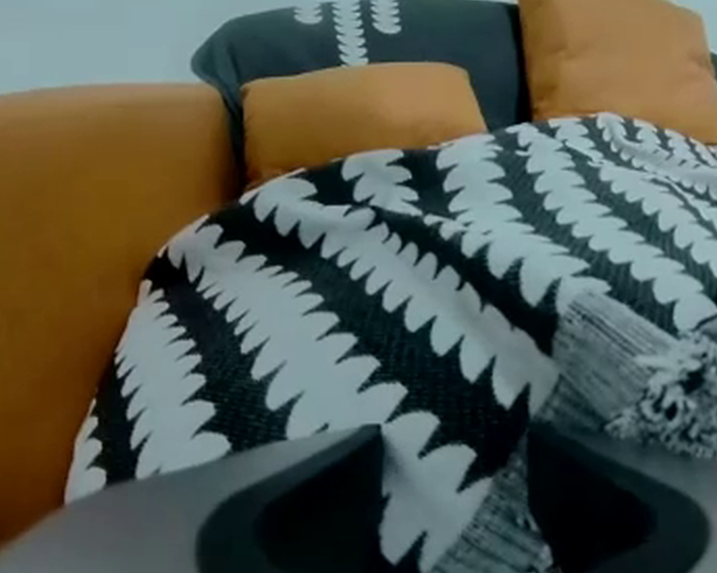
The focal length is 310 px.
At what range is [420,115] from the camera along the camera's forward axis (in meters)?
0.370

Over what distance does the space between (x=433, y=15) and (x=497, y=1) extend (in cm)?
17.6

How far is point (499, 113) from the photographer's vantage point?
451 mm

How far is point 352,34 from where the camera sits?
43.2 centimetres

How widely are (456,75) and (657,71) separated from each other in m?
0.406

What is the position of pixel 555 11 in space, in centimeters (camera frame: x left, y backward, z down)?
(-29.3, -34.6, -47.6)

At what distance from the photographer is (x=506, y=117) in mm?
452

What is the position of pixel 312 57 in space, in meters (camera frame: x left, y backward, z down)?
(0.092, -0.438, -0.351)

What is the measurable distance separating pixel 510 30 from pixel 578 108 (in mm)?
203

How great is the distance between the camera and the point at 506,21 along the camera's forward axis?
415mm

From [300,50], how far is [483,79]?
0.992ft

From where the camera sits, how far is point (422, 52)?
0.433 m

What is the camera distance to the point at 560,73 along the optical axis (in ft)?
1.242

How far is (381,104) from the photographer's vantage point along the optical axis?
1.210 feet

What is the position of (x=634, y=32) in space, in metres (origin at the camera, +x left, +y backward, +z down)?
(-0.460, -0.317, -0.482)

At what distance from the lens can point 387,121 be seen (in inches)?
14.55
